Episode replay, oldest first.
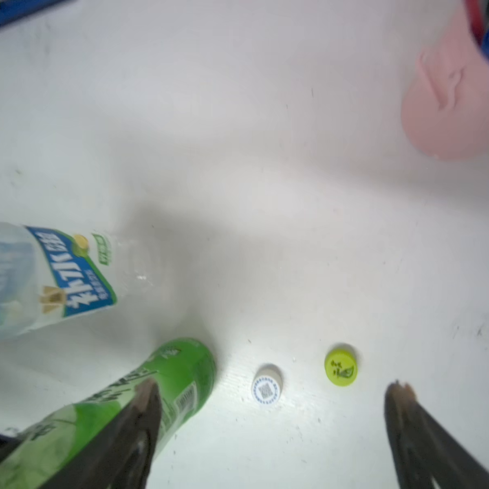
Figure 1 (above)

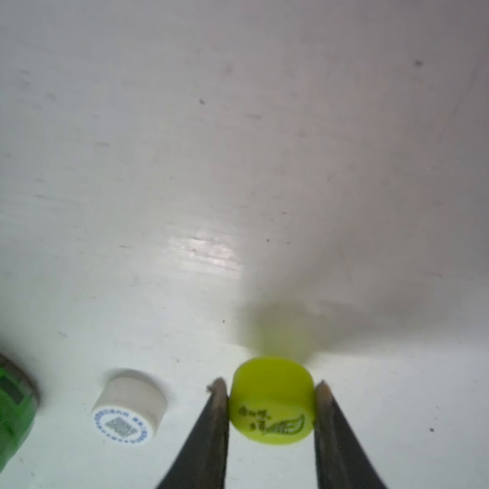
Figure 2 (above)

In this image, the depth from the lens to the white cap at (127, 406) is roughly 4.6 inches.
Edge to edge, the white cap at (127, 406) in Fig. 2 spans 1.1 inches.
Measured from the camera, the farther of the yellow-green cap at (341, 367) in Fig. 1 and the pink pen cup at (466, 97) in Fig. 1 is the yellow-green cap.
